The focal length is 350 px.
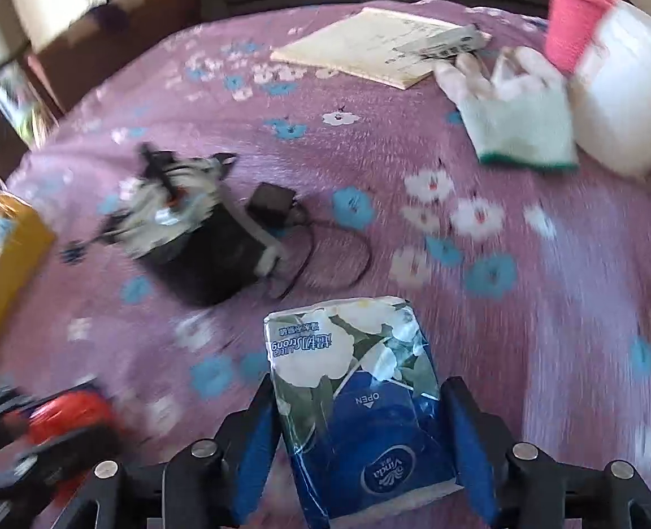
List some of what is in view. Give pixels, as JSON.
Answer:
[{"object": "red bag", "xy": [68, 419]}]

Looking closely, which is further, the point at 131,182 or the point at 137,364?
the point at 131,182

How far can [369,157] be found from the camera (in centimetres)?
21.3

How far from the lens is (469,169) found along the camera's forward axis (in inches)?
7.31

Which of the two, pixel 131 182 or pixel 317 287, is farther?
pixel 131 182

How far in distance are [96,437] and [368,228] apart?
0.557 feet

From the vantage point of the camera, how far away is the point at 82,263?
0.218m

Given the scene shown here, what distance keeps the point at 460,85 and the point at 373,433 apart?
0.804 ft

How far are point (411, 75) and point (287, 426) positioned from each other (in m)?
0.290

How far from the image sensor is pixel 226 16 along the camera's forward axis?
4.102 ft

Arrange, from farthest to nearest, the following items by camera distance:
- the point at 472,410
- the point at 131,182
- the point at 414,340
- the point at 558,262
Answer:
the point at 131,182, the point at 558,262, the point at 414,340, the point at 472,410

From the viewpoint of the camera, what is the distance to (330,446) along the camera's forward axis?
91 mm

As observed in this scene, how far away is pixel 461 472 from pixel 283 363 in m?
0.063

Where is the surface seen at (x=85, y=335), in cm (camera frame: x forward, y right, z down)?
(18.0, -15.5, 4.1)

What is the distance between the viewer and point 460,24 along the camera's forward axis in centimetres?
32.8

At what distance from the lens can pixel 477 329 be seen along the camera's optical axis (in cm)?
13.7

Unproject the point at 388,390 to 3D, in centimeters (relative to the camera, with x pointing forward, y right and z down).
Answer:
(9.8, 1.9, 3.8)

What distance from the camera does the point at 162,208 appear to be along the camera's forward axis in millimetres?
142
